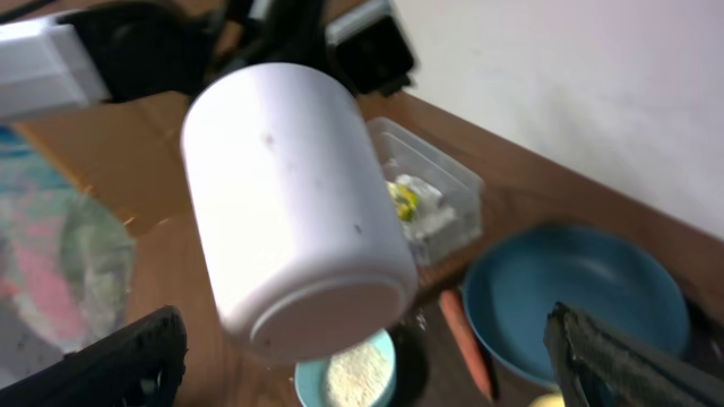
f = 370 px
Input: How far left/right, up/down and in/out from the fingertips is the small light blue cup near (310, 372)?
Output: left: 0.061 m, down: 0.307 m, forward: 0.249 m
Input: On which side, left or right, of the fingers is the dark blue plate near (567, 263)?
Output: right
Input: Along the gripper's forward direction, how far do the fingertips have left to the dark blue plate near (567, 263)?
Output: about 0.303 m
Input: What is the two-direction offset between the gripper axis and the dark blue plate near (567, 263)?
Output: right: 0.252 m, down: 0.183 m
